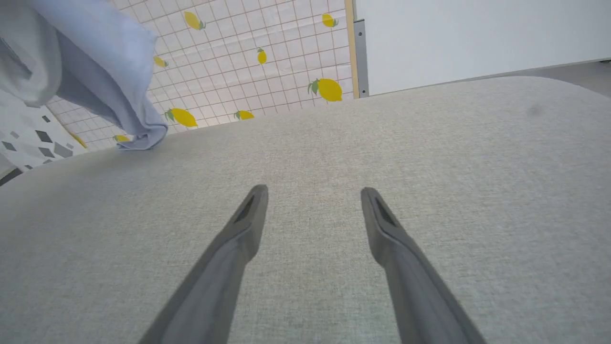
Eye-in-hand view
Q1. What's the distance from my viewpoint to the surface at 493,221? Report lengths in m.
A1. Around 0.153 m.

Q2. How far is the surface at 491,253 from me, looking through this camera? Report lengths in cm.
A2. Around 13.8 cm.

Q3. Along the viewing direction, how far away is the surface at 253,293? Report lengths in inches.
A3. Around 5.8 in.

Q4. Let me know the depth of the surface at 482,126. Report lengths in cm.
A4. Around 23.7 cm.

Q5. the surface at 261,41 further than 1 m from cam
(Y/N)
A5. N.

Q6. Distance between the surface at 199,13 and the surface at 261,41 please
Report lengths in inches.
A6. Around 8.0 in.

